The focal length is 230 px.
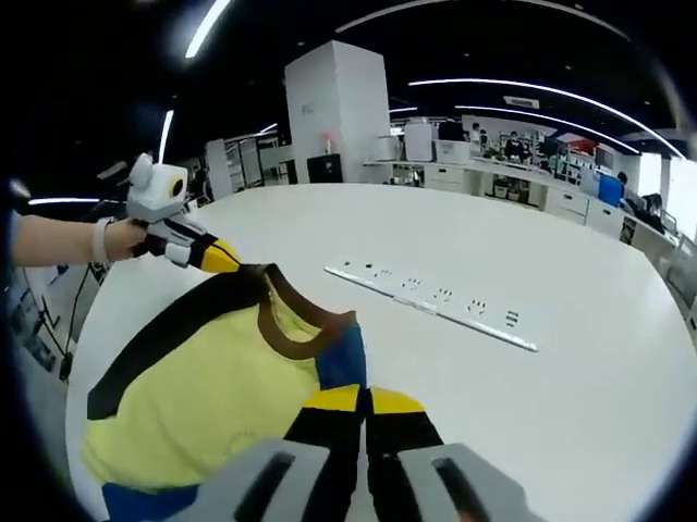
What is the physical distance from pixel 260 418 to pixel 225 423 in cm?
3.0

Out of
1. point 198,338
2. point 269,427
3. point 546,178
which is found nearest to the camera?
point 269,427

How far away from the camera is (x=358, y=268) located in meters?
0.33

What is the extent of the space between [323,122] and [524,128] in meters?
4.96

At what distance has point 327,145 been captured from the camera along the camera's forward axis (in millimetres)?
2398

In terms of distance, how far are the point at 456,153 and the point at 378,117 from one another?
1429 mm

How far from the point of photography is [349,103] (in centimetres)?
211.6

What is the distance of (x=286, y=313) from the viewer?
22.1 centimetres

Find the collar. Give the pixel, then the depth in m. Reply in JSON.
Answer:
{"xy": [298, 326], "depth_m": 0.214}

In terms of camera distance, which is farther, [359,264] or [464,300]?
[359,264]

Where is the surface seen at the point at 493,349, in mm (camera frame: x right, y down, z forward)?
(123, 65, 180)

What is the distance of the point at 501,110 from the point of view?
12.462ft

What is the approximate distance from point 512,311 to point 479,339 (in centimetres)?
6.4

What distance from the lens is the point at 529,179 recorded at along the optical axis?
1418 millimetres

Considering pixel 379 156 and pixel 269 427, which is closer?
pixel 269 427

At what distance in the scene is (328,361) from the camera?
12.9 centimetres

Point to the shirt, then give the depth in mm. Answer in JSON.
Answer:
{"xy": [207, 404], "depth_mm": 139}

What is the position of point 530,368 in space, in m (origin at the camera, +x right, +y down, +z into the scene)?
(0.152, 0.079, 0.152)

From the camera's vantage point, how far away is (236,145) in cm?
471.9
